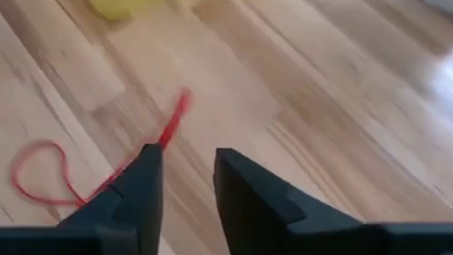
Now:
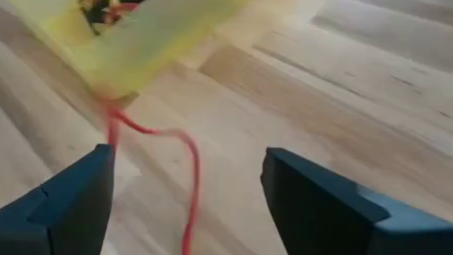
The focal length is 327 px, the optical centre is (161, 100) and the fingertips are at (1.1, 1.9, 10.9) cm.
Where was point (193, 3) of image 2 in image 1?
out of view
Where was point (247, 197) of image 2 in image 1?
[213, 128]
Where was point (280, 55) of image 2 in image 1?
[263, 15]
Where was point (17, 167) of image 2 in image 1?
[7, 58]
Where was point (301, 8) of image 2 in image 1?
out of view
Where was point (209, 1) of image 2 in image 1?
out of view
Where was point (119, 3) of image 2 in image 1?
out of view
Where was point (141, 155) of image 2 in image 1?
[129, 74]
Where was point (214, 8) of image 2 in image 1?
out of view
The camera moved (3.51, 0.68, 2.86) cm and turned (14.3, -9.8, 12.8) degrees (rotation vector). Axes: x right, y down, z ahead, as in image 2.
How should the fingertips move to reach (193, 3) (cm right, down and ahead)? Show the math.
Match in image 1: out of view, so can't triangulate
Estimated depth ≈ 25.0 cm
Right of the camera = (x − centre x) × depth / focal length = (193 − 161) × 25.0 / 327 = 2.4 cm
Down from the camera = (y − centre y) × depth / focal length = (3 − 100) × 25.0 / 327 = -7.4 cm
From the fingertips = (right, down, depth) − fingertips = (2.4, -7.4, 25.0) − (1.1, 1.9, 10.9) = (1.3, -9.3, 14.1) cm
Between the fingers? no
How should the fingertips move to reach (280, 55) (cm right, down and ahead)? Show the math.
Match in image 1: (263, 15)
Lens distortion: small
Corrected for the turn = (263, 15) rotated by (-14.3, 9.8, -12.8) degrees = (309, 68)
Shift in x = 309 − 280 = 29 px
Pixels from centre = 309 − 161 = 148 px
Depth = (focal length × move right − pixels from centre × move ahead) / shift = (327 × 3.51 − 148 × 2.86) / 29 = (1147.77 − 423.28) / 29 = 724.49 / 29 = 25.0 cm
Right of the camera = (x − centre x) × depth / focal length = (280 − 161) × 25.0 / 327 = 9.1 cm
Down from the camera = (y − centre y) × depth / focal length = (55 − 100) × 25.0 / 327 = -3.4 cm
From the fingertips = (right, down, depth) − fingertips = (9.1, -3.4, 25.0) − (1.1, 1.9, 10.9) = (8.0, -5.3, 14.1) cm
Between the fingers? no
